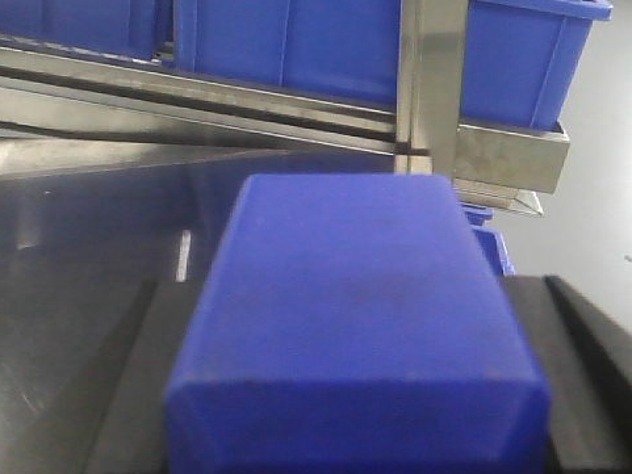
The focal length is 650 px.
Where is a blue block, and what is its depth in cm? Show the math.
Pixel: (355, 351)
Edges: (189, 328), (519, 328)
Apparent span = 519 - 189 = 330 px
Physical span: about 3.9 cm
Distance = focal length * physical span / apparent span = 650 * 3.9 / 330 = 7.7 cm
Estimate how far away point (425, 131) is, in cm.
66.4
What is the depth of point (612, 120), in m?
2.468
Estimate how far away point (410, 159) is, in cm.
66.4
